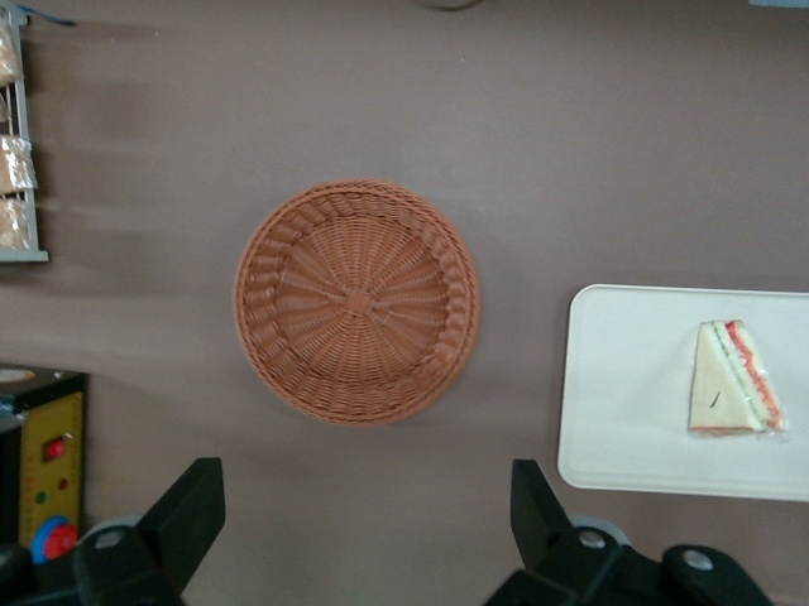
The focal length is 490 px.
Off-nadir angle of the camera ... 6°
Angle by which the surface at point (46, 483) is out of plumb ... 1°
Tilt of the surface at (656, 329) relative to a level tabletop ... 1°
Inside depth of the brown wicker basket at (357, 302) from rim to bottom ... 4.5 cm
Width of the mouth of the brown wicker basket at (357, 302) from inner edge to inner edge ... 27.4 cm
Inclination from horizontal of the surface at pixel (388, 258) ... 1°
